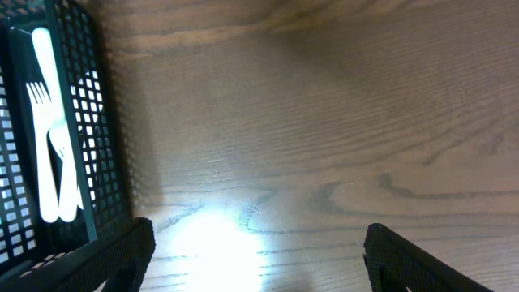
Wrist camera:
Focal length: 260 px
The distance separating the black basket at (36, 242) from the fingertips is 0.33 m.
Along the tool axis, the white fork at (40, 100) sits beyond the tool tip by 0.21 m.
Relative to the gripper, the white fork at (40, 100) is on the left.
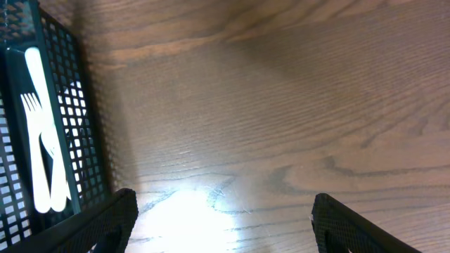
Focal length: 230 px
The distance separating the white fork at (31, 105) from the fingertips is 0.33 m.
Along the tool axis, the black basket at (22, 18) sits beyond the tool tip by 0.22 m.
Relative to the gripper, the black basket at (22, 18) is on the left.
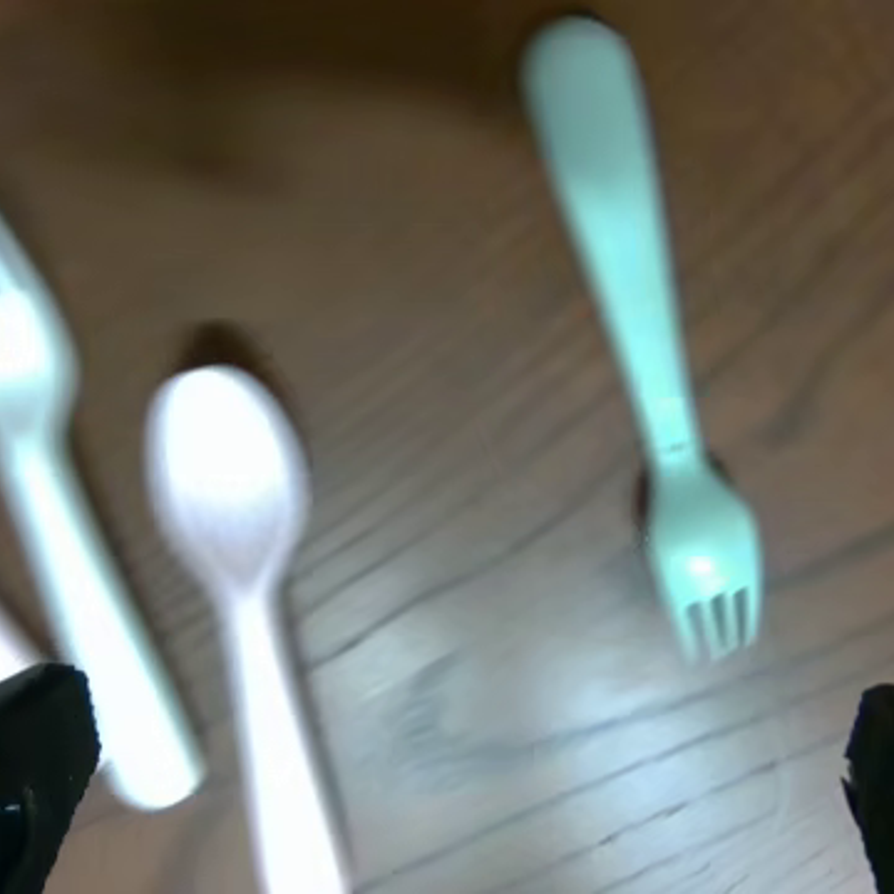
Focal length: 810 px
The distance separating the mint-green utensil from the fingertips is 0.14 m.
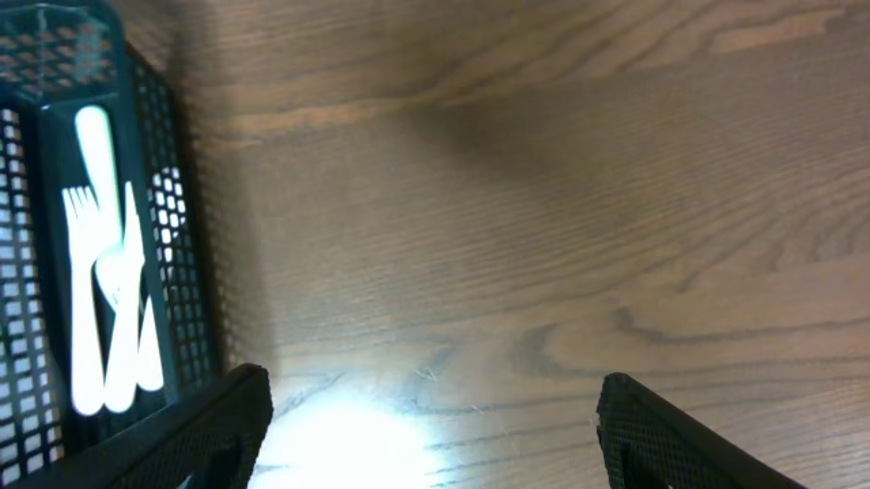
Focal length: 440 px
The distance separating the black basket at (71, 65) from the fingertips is 0.35 m.
